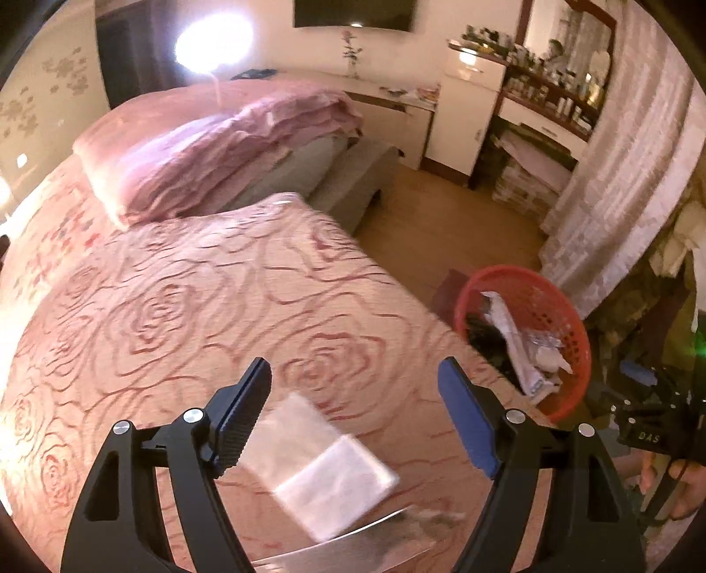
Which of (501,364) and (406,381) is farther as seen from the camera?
(501,364)

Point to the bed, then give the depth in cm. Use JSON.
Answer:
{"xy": [176, 308], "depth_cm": 20.0}

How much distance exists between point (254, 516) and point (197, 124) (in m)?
0.747

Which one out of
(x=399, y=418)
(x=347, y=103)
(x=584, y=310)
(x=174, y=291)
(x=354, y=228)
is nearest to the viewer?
(x=399, y=418)

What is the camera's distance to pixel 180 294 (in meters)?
0.208

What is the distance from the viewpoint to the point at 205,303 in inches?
8.09

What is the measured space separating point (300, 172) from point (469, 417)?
2.507 ft

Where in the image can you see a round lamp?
(214, 42)

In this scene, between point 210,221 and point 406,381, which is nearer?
point 406,381

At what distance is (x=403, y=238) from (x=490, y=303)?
0.832 m

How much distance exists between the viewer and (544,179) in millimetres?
1071

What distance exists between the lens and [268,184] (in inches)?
25.09

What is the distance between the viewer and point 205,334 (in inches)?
7.47

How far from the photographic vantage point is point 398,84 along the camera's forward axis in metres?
1.378

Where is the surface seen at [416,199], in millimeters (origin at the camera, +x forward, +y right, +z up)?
(1269, 319, 469)

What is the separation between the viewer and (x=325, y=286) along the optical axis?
0.734 feet

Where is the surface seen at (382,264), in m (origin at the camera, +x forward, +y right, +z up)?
(1.017, 0.114, 0.109)

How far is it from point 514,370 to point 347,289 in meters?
0.203

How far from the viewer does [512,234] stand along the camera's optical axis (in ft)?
3.886
